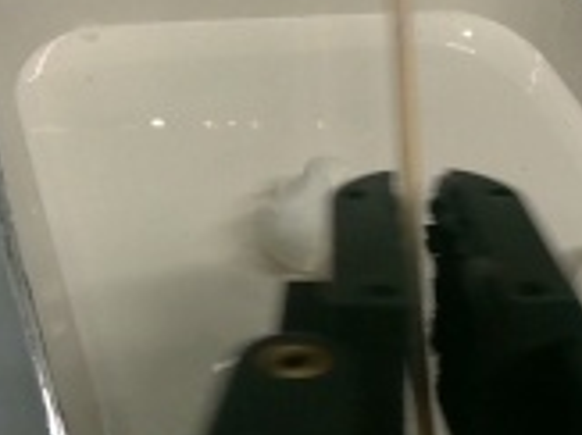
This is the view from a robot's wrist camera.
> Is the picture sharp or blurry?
Blurry
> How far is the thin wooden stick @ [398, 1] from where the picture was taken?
Roughly 196 mm from the viewpoint.
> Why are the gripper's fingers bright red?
They aren't red; the gripper's fingers are black.
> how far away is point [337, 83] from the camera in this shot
Somewhere near 179 mm.
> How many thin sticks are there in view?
There is one thin stick.
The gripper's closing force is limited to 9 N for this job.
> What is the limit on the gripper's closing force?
9 N
